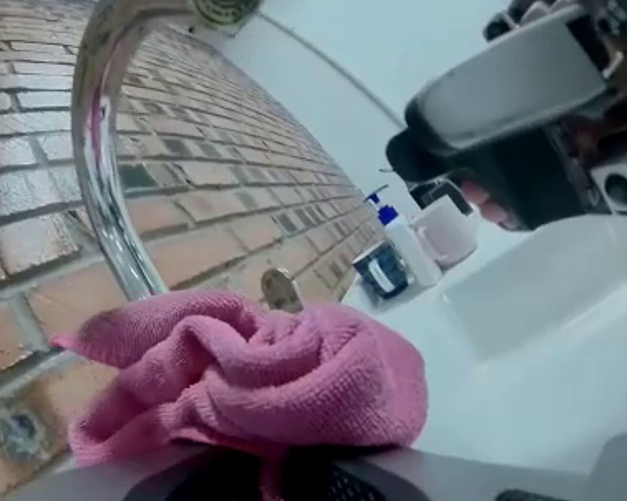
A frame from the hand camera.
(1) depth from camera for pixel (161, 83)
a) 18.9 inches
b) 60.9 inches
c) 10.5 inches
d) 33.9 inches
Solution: a
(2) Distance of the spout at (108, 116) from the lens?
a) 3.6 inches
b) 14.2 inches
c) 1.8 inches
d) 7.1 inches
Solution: a
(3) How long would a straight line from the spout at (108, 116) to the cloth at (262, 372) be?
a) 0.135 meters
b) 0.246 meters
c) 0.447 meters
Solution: a
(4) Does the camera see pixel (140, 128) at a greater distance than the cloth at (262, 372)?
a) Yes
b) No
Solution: a
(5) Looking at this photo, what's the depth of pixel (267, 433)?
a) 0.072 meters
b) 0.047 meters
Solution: a
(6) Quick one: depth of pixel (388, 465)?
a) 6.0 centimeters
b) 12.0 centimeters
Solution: a
